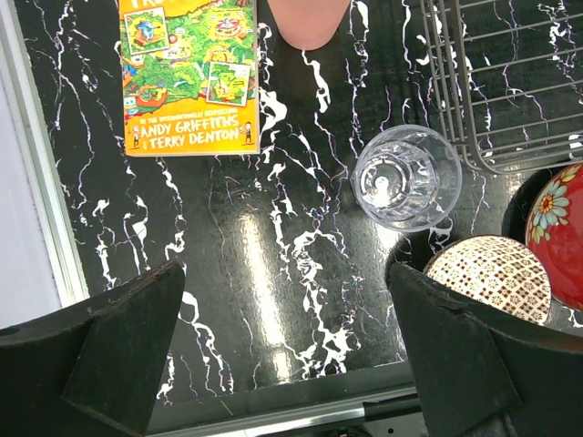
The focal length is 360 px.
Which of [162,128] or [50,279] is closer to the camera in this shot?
[162,128]

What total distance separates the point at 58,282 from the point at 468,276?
415 millimetres

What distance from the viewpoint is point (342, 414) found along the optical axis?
1.274 feet

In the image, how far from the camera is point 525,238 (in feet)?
1.138

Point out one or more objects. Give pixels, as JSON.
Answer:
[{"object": "clear tumbler", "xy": [404, 177]}]

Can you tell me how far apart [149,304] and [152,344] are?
0.014 meters

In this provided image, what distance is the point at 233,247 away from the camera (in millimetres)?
375

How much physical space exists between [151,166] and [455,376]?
351 millimetres

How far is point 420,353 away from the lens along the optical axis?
0.376 feet

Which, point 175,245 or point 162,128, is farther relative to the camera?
point 175,245

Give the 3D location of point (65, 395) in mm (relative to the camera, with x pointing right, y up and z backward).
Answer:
(-46, -35, -70)

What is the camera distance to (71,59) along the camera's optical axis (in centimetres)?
36.3

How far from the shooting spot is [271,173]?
368mm

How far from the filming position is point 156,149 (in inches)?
13.56

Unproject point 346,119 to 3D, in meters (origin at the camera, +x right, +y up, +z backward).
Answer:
(0.055, 0.104, -0.361)

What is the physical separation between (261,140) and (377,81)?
0.132 metres

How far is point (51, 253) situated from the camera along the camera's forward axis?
0.380m

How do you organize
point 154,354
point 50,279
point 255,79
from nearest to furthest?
point 154,354
point 255,79
point 50,279
